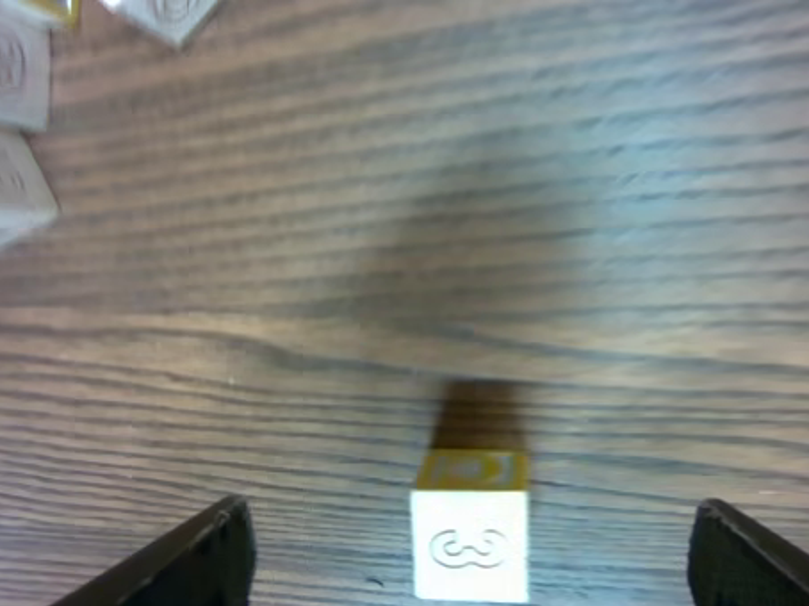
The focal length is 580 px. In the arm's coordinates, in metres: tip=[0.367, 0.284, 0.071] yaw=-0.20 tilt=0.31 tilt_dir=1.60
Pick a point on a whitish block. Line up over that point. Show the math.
Whitish block: pixel (471, 487)
Where the gripper would land: (488, 404)
Offset right in the image ≈ -0.003 m
Offset up in the image ≈ -0.014 m
Image right, in the arm's axes = (cos(yaw), sin(yaw)) = (cos(-0.20), sin(-0.20)) = (0.980, -0.199)
Image up, in the arm's axes = (-sin(yaw), cos(yaw)) = (0.199, 0.980)
Move = offset right × image right + offset up × image up = -0.003 × (0.980, -0.199) + (-0.014) × (0.199, 0.980) = (-0.006, -0.013) m
Goal = tip + move = (0.367, 0.284) + (-0.006, -0.013) = (0.361, 0.271) m
Length of the move = √((-0.006)² + (-0.013)²) = 0.014 m
Lined up already (within 0.02 m)? 0.014 < 0.02, so yes
